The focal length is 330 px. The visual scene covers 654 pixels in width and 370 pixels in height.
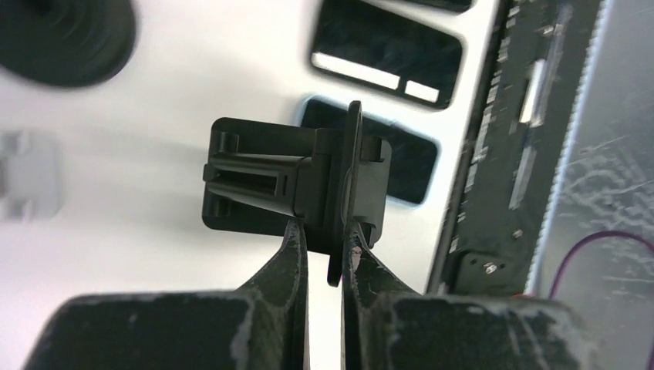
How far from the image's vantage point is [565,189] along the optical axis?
1.303ft

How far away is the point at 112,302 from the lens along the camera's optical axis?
33 millimetres

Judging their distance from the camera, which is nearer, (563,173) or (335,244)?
(335,244)

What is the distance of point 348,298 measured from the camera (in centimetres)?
6.8

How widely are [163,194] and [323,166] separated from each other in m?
0.208

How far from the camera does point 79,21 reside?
242mm

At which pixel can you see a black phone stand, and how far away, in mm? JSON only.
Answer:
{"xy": [262, 181], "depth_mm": 166}

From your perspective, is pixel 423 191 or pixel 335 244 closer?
pixel 335 244

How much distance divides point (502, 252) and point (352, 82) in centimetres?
25.9

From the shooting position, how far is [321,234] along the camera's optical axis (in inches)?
4.92

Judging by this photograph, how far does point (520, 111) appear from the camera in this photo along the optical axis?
0.369m

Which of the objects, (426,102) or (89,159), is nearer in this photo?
(89,159)

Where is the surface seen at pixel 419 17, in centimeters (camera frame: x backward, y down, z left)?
(-32.4, -16.5, -8.5)

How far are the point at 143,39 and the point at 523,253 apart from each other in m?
0.445

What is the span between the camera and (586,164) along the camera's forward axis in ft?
1.315

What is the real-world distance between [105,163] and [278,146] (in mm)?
167

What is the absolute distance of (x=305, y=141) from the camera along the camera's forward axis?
20.6 cm

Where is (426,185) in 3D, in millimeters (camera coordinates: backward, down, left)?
(-338, -1, -95)
